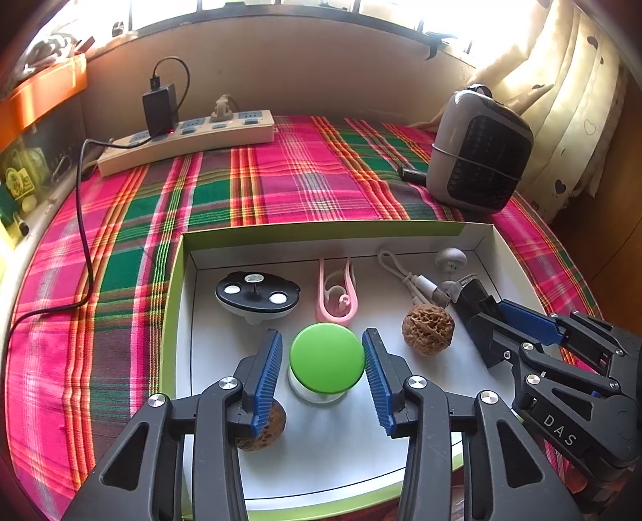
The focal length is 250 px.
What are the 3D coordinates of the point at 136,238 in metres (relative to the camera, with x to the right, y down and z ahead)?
(-0.155, -0.029, 0.165)

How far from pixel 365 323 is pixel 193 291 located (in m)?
0.109

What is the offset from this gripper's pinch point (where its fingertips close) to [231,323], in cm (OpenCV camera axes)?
(-5.2, -0.5, 0.4)

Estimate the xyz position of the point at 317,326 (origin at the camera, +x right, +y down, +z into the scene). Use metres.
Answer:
(-0.002, 0.024, 0.109)

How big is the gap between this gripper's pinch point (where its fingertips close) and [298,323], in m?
0.018

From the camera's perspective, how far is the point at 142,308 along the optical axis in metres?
0.131

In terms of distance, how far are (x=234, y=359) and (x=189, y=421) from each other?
61mm

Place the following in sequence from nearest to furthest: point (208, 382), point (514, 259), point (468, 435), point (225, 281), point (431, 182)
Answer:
point (468, 435), point (208, 382), point (225, 281), point (514, 259), point (431, 182)

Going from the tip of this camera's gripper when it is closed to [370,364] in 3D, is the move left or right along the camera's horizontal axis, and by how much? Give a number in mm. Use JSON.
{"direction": "right", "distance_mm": 21}

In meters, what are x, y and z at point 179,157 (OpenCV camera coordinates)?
(-0.177, -0.144, 0.248)

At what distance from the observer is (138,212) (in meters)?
0.183

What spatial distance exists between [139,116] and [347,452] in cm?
55.7

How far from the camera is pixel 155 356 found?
0.384 ft

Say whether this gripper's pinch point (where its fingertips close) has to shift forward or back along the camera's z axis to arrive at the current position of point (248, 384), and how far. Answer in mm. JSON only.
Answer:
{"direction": "back", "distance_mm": 53}

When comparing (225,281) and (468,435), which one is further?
(225,281)

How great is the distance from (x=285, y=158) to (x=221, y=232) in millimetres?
161

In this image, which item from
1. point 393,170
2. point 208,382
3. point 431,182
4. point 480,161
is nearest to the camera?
point 208,382

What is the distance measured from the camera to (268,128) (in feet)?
0.869

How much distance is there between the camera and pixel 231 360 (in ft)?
0.401

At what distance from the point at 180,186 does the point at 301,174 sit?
0.416 ft

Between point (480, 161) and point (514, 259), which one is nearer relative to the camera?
point (514, 259)

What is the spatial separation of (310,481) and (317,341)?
0.074 metres

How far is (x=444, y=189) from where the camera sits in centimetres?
22.2

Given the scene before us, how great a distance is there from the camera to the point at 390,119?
0.426 metres

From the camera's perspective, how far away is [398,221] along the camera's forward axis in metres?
0.155

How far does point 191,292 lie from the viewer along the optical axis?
0.137 metres
